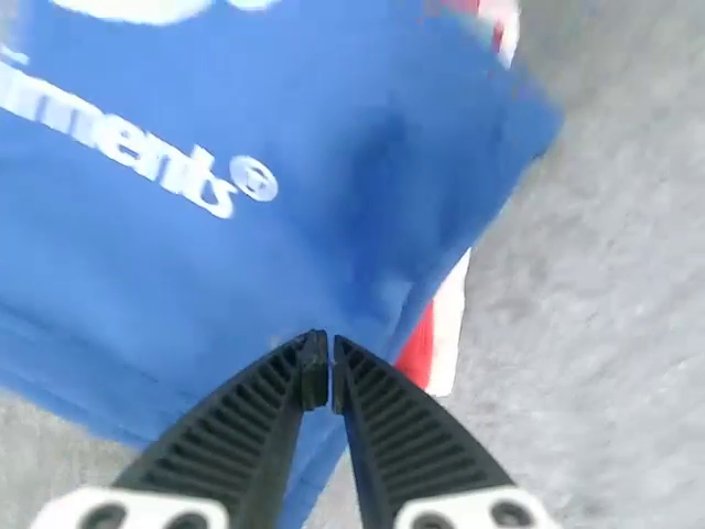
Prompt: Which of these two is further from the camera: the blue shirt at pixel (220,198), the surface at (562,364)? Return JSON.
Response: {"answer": "surface at (562,364)"}

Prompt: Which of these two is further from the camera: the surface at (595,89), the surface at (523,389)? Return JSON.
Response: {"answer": "surface at (523,389)"}

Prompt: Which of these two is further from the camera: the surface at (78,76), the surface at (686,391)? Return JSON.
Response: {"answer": "surface at (686,391)"}

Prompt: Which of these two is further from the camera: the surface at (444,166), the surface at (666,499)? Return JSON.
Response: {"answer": "surface at (666,499)"}

